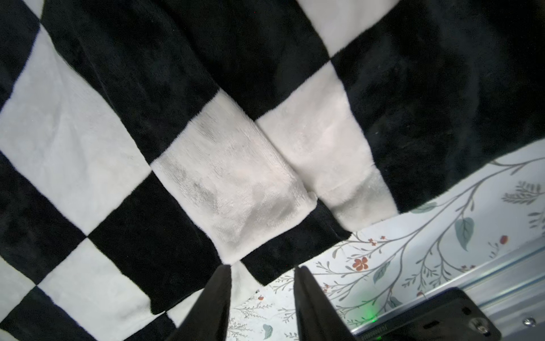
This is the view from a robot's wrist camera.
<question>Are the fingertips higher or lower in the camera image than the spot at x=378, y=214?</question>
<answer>lower</answer>
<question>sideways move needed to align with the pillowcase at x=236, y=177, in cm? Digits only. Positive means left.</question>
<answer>+3.0</answer>
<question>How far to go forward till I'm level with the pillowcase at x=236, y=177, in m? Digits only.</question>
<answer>0.102</answer>
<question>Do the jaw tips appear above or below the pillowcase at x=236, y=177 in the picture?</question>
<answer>below</answer>
